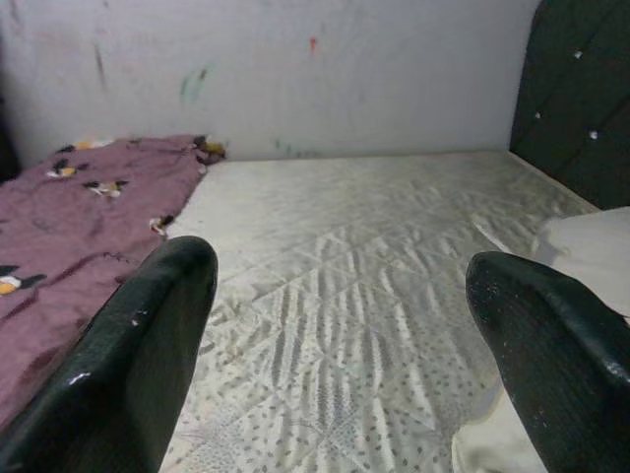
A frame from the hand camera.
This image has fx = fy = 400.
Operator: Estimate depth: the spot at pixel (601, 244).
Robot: Approximately 567 mm.
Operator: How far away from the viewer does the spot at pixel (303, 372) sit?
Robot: Approximately 575 mm.
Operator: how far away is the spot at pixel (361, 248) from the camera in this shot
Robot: Approximately 875 mm.
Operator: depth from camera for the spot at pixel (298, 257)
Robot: Approximately 849 mm.
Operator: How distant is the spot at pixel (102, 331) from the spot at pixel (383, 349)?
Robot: Approximately 587 mm.
